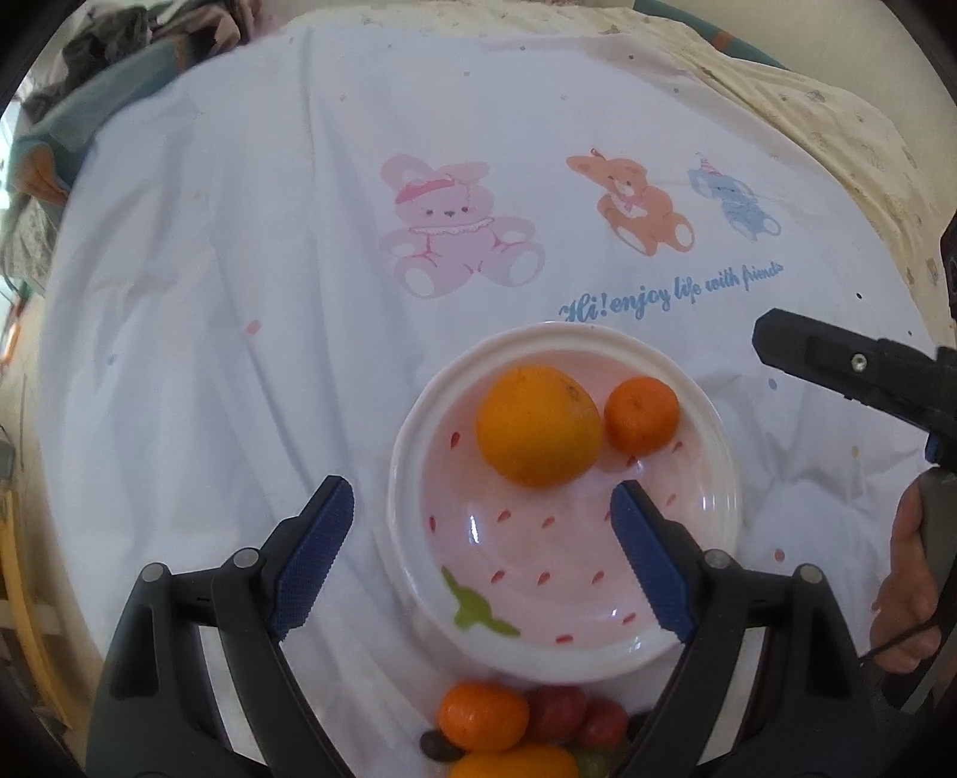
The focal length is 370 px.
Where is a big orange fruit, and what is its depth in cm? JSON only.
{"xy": [536, 422], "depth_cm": 16.2}
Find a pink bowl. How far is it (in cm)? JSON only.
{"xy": [523, 576], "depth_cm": 17.5}
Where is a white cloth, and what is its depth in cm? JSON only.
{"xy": [237, 344], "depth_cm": 19.4}
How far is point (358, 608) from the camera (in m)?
0.149
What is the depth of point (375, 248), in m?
0.242
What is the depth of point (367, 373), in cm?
20.6
